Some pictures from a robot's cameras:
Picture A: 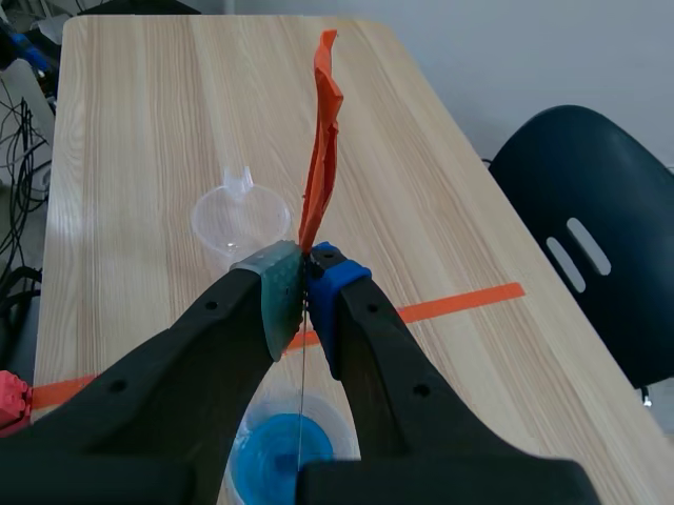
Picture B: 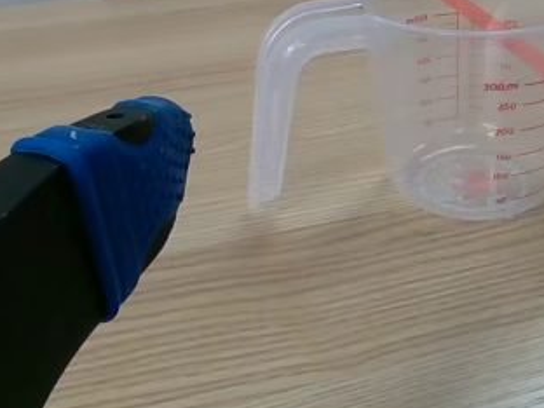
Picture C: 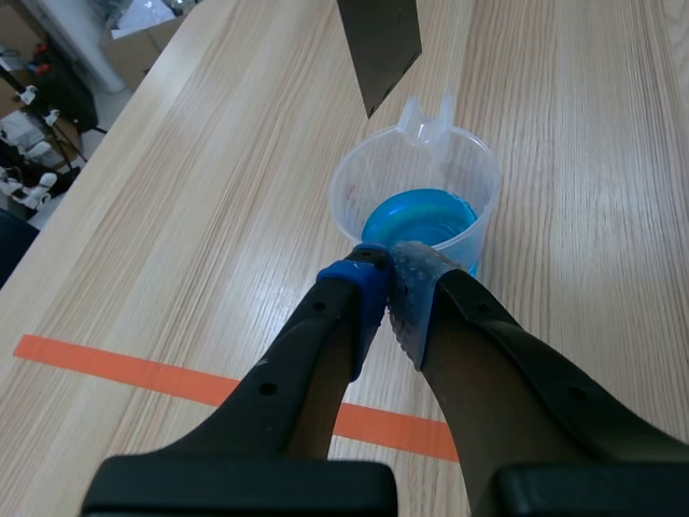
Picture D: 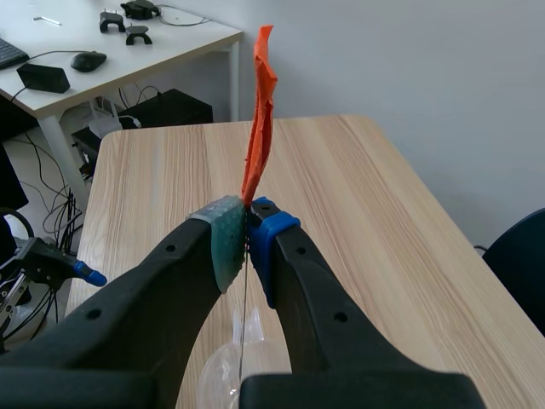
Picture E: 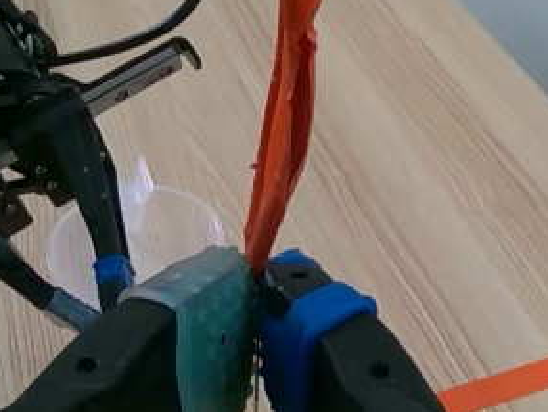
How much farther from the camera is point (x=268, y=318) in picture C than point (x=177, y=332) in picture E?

212 millimeters

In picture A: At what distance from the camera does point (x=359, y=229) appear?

536 millimeters

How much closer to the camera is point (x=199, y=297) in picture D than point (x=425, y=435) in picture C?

148 millimeters

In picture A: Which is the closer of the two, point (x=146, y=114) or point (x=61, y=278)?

Point (x=61, y=278)

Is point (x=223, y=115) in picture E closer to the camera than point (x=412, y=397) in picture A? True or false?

False

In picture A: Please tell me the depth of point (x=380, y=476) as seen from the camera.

44 millimeters

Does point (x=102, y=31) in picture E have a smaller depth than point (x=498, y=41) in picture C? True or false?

False

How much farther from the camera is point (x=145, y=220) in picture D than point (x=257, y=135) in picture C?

108 millimeters

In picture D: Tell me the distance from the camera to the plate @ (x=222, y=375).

311 millimeters

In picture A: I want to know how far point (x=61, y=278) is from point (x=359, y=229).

344 millimeters

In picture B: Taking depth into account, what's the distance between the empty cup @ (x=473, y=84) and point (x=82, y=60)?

315 millimeters

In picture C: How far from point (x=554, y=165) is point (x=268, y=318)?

244 millimeters

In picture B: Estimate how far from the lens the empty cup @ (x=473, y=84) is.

224 millimeters

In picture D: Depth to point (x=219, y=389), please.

307 millimeters

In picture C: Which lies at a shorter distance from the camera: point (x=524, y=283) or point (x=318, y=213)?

Point (x=524, y=283)

